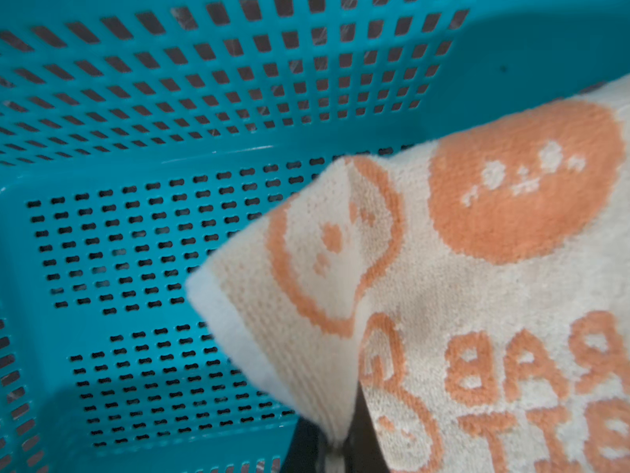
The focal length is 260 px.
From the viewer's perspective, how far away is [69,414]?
0.665 feet

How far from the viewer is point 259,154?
0.174 meters

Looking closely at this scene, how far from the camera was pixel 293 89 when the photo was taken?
0.126m

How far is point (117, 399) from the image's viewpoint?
200 millimetres

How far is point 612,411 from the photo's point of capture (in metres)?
0.073

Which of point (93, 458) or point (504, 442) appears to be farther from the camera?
point (93, 458)

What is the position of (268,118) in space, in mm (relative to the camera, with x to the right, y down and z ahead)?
(-25, -61, 151)

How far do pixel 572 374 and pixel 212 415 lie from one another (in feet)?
0.700

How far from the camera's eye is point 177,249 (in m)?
0.184

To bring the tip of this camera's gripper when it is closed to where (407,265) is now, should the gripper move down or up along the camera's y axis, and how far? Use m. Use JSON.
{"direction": "up", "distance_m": 0.043}

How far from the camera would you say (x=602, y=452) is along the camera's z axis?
75 mm

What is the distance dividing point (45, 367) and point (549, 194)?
0.967 ft

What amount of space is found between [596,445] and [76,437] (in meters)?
0.296

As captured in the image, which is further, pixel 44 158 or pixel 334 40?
pixel 44 158

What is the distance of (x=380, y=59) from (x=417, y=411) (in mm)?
125

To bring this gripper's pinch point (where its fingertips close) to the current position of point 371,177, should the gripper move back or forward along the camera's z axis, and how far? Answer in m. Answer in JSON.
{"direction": "back", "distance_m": 0.021}

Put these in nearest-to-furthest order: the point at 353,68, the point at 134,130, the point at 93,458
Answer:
the point at 353,68 → the point at 134,130 → the point at 93,458

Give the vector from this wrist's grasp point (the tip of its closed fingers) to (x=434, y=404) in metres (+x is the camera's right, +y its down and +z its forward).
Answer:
(0.032, 0.001, -0.009)

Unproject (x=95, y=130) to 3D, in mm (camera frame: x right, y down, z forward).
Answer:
(-110, -50, 144)

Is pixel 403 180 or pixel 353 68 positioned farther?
pixel 353 68

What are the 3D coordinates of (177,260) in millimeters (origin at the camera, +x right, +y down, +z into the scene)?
(-90, 15, 185)

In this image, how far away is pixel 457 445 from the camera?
0.086 metres

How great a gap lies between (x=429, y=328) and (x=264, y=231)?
5.7cm

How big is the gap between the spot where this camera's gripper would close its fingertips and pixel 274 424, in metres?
0.141

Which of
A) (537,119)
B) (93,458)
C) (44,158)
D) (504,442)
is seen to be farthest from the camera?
(93,458)

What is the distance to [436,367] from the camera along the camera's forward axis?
82 mm

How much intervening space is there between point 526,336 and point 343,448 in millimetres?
62
